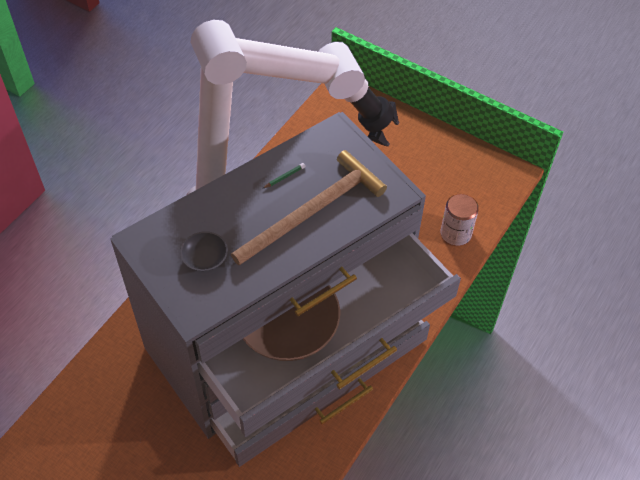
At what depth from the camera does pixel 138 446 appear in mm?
1834

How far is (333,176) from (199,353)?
1.375ft

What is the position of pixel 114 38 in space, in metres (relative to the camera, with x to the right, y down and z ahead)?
(-0.838, -0.822, 3.699)

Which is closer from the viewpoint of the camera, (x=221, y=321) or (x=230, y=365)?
(x=221, y=321)

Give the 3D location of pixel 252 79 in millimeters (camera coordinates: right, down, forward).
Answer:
(-266, -633, 3579)

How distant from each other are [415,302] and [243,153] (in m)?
1.821

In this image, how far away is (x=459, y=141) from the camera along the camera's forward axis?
2.301 metres

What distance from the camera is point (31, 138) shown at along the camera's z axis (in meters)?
3.393

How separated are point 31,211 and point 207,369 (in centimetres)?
184.1

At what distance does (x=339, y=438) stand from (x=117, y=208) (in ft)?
5.399

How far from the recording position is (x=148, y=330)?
178.3 centimetres

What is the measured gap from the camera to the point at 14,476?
70.69 inches

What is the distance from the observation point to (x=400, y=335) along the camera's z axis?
196.9 centimetres

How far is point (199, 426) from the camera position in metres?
1.859

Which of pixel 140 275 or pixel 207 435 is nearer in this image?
pixel 140 275

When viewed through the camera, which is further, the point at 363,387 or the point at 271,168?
the point at 363,387

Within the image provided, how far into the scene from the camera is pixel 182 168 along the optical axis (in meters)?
3.321

